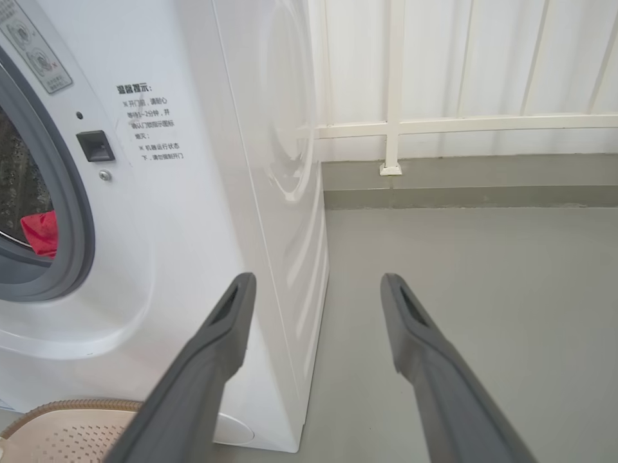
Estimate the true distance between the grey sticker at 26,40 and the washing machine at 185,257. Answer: 0.17 metres.
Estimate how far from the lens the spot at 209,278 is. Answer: 0.25 metres.
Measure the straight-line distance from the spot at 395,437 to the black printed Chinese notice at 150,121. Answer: 0.49 metres.
